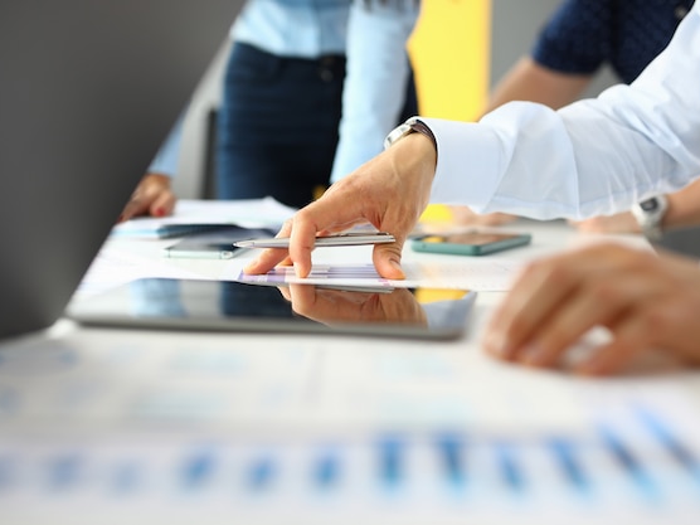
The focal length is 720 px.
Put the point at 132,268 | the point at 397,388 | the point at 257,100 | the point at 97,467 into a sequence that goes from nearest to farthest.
the point at 97,467 < the point at 397,388 < the point at 132,268 < the point at 257,100

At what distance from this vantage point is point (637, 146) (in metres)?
0.95

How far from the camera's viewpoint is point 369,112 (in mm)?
1446

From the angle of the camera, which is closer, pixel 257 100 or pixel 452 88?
pixel 257 100

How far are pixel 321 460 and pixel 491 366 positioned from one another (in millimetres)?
128

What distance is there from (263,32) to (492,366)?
1.49 meters

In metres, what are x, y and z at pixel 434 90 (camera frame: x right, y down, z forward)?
(0.35, -0.71, 2.97)

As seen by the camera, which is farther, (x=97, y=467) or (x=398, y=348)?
(x=398, y=348)

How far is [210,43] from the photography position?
45 cm

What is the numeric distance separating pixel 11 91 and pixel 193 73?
0.41 feet

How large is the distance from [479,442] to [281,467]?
0.07m

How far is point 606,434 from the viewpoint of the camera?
26cm

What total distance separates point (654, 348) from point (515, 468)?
0.46 feet

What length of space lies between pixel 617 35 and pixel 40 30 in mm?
1450

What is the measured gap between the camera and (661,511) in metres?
0.21

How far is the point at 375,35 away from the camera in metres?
1.49

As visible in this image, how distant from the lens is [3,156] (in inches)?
13.9

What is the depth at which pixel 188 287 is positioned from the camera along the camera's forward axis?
533 mm

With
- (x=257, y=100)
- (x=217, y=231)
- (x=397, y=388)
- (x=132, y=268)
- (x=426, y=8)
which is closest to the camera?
(x=397, y=388)

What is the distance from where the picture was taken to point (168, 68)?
16.7 inches

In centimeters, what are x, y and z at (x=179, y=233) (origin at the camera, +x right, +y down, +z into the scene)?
(-24, -4, 102)

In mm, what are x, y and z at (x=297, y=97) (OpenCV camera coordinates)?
(-122, -386, 1683)

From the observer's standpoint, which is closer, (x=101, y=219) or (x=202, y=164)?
(x=101, y=219)
